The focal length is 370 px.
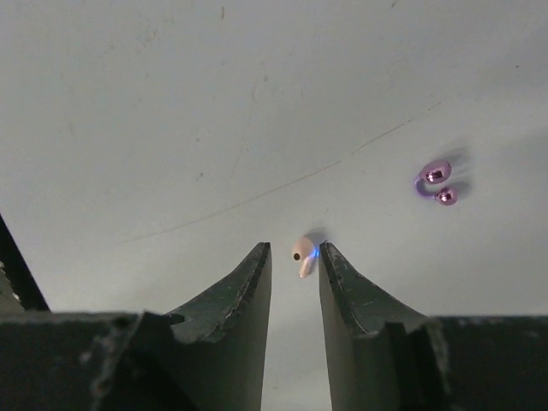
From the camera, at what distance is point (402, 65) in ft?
0.732

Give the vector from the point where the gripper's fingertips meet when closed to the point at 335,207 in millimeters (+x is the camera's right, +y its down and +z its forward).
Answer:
(34, -16, 105)

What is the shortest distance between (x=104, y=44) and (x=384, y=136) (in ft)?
0.668

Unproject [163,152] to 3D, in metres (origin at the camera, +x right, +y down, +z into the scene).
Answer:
(-0.080, -0.038, 0.274)

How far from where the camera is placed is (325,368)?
0.286 m

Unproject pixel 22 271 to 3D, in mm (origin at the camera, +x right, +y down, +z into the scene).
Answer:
(-220, 58, 334)

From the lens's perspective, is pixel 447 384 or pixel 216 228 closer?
pixel 447 384

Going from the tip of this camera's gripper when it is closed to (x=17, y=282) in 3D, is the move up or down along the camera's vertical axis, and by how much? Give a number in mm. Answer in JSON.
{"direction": "down", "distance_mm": 51}

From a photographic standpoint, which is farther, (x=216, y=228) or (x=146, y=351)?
(x=216, y=228)

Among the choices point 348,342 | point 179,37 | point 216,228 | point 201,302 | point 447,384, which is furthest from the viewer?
point 216,228

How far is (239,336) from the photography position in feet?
0.201

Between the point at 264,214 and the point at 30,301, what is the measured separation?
9.32 inches

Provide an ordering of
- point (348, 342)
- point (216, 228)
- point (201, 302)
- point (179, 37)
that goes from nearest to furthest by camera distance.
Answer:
point (348, 342) < point (201, 302) < point (179, 37) < point (216, 228)

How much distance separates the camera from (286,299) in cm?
27.9

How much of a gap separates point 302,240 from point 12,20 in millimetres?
263

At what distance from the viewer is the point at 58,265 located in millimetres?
321

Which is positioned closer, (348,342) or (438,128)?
(348,342)

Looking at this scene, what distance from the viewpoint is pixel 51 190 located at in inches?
11.97

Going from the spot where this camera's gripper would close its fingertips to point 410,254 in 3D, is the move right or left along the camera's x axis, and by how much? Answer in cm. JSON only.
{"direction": "right", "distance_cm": 8.6}

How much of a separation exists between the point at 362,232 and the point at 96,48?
228 mm

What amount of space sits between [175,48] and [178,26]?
1.4 centimetres

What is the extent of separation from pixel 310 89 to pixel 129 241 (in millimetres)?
183

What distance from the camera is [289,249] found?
0.270 m

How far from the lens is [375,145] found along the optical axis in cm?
23.8

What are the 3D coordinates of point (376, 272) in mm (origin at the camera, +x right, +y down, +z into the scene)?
(73, 48, 258)

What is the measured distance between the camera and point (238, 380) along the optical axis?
0.062 m

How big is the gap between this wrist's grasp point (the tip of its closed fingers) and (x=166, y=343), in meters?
0.111
